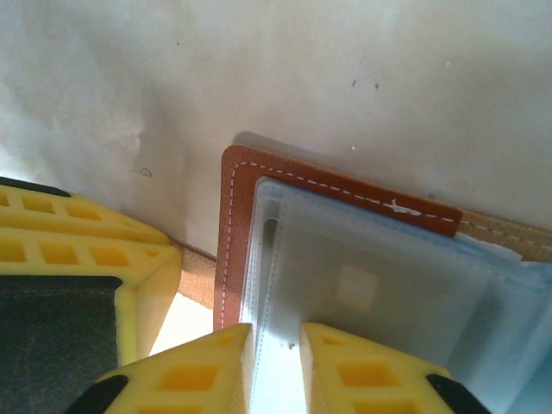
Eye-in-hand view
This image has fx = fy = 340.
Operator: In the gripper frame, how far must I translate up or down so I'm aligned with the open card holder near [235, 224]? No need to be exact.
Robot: up by 26mm
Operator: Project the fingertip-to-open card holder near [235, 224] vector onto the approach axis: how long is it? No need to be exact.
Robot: roughly 18mm
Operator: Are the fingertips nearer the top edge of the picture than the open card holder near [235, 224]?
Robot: no
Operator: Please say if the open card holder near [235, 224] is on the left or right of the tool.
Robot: left
